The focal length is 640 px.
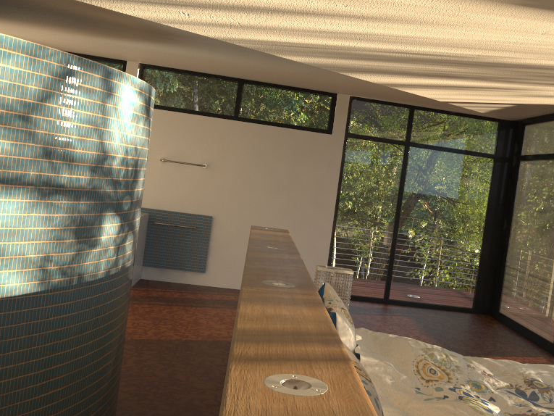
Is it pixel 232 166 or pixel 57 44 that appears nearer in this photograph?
pixel 57 44

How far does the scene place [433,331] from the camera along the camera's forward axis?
661 cm

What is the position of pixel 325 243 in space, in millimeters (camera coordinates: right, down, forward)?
(587, 434, 7728)

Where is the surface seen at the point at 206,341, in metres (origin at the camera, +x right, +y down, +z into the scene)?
(-0.56, 1.08, 5.30)

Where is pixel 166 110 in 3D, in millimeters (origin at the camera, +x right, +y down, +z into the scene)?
(-1271, -1137, 7665)

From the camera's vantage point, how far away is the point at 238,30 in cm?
259

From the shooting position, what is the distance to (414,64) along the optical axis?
342 centimetres

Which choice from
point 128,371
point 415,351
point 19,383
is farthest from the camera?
point 128,371

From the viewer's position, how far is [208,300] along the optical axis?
691 cm

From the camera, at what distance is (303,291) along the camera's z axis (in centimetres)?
255

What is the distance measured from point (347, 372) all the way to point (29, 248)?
3.99ft

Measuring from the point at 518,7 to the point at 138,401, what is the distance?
117 inches

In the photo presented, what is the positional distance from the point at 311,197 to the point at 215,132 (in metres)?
1.36

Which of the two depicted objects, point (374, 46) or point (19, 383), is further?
point (374, 46)

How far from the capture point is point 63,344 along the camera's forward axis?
2.41m

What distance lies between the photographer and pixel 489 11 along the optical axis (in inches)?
88.8

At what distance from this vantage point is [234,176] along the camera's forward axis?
25.1 ft

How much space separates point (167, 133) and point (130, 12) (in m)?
5.35

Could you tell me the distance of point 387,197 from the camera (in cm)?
782

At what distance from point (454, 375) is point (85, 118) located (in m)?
1.83

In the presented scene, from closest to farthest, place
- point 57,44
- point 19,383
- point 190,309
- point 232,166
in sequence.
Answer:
point 19,383 < point 57,44 < point 190,309 < point 232,166

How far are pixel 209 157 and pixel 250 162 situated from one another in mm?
472

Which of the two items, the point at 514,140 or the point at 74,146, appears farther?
the point at 514,140
